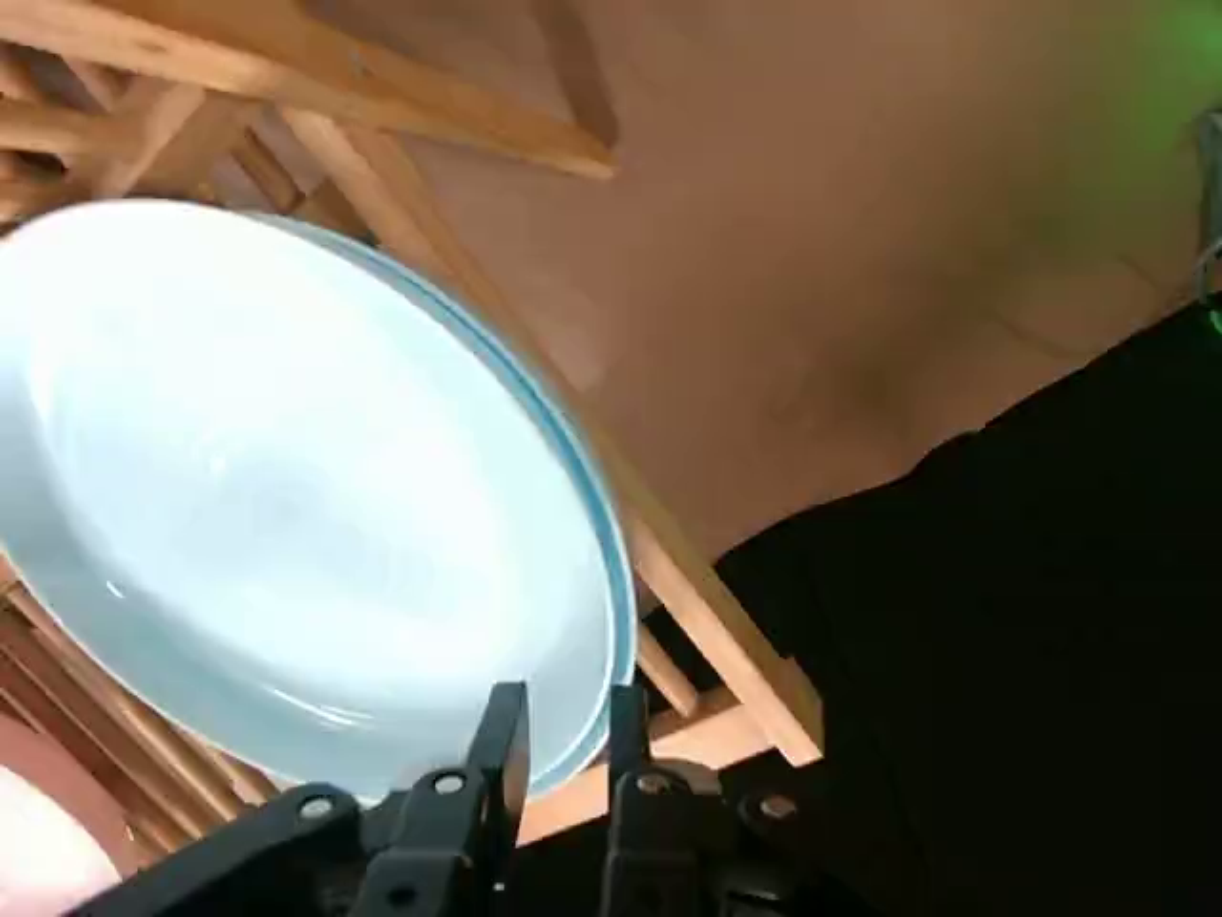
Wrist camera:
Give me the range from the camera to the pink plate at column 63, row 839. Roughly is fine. approx. 292 millimeters
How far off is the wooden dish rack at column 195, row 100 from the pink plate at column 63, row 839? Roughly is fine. approx. 295 millimeters
